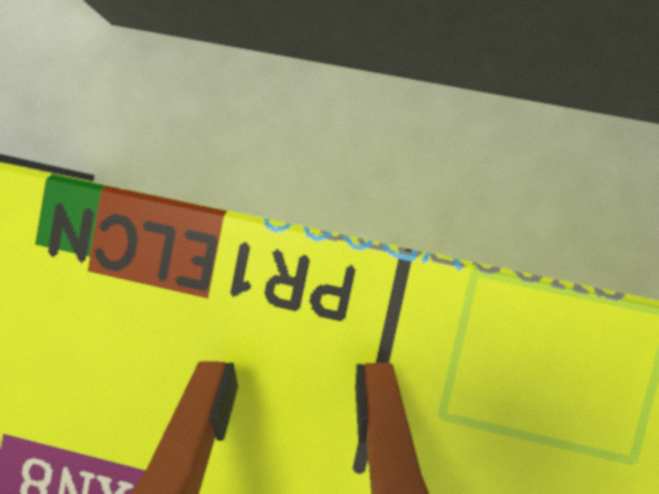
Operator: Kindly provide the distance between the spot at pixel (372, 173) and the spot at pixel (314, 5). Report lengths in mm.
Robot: approx 300 mm
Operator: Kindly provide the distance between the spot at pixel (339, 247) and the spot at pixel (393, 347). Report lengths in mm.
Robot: approx 34 mm
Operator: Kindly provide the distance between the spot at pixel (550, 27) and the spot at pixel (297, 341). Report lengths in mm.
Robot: approx 572 mm
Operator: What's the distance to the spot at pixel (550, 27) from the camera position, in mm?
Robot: 481 mm.
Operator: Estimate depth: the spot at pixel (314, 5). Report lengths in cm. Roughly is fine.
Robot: It's about 54 cm away.
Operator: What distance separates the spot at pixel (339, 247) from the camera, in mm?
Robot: Approximately 110 mm.
